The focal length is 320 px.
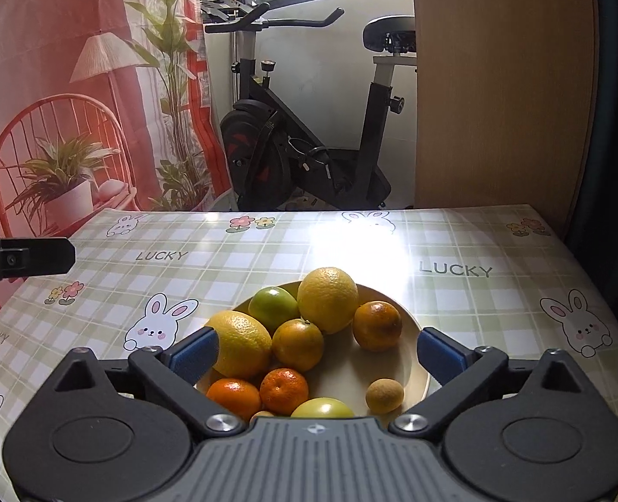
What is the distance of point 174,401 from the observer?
6.2 cm

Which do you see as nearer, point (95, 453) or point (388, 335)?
point (95, 453)

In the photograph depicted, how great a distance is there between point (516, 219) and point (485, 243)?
108 mm

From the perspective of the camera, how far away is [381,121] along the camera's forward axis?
2.981 ft

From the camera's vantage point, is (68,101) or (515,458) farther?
(68,101)

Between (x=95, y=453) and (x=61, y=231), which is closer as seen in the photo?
(x=95, y=453)

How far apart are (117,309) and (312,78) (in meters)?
1.282

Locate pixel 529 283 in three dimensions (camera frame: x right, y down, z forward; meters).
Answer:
(0.261, 0.039, 0.316)

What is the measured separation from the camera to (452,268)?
1.182 feet

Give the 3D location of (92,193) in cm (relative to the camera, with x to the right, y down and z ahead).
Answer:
(-56.8, -15.0, 69.8)

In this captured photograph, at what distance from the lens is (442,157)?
53.6 cm

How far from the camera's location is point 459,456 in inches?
1.67

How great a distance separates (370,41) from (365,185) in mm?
498

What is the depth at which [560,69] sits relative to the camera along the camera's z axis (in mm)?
313

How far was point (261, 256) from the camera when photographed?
0.428m

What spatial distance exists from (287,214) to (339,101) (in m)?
0.981

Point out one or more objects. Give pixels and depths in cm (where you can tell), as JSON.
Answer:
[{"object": "tablecloth", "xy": [448, 247], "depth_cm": 39.7}, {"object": "cream plate", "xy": [409, 381]}, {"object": "small brown kiwi", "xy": [384, 394], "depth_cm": 20.6}]

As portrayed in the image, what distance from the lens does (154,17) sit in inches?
28.68
